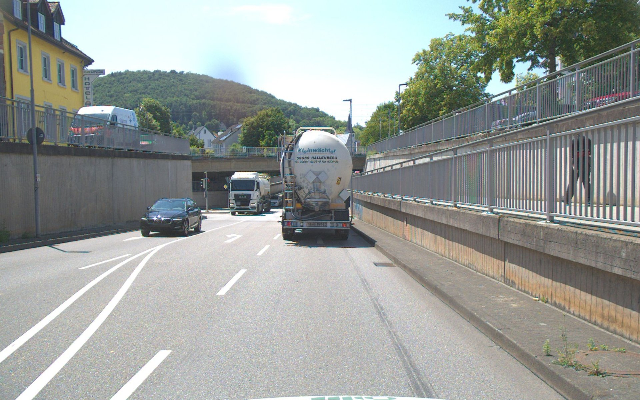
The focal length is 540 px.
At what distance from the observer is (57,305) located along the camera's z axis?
770 centimetres

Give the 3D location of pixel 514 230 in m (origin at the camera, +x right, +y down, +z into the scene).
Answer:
(2.86, 0.49, 8.14)

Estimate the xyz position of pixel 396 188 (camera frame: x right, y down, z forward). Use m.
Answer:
(2.75, -0.31, 20.79)

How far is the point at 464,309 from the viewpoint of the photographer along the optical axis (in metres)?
7.28

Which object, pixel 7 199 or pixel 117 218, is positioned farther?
pixel 117 218

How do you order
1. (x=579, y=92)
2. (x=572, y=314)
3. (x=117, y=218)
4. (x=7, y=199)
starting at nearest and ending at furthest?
(x=572, y=314)
(x=579, y=92)
(x=7, y=199)
(x=117, y=218)

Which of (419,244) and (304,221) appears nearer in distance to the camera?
(419,244)

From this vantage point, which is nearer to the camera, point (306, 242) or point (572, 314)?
point (572, 314)

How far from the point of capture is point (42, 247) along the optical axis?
16.7 meters

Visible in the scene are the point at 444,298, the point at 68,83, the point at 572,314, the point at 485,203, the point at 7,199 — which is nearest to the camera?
the point at 572,314

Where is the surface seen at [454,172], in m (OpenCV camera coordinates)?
(2.92, -0.53, 12.18)

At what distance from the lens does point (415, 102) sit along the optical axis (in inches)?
1487

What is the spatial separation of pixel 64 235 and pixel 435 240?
14.2 meters

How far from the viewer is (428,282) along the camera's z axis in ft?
31.5

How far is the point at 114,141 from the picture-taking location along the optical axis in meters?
26.1

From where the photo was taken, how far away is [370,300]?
8193mm

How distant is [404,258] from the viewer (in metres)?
12.7

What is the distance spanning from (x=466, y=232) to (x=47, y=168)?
1530 centimetres

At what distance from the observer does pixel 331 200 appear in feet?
59.9

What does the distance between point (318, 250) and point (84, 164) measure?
39.1 ft

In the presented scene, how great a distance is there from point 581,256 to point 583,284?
38cm

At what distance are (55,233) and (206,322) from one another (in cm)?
1558

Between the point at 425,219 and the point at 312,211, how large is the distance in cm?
654
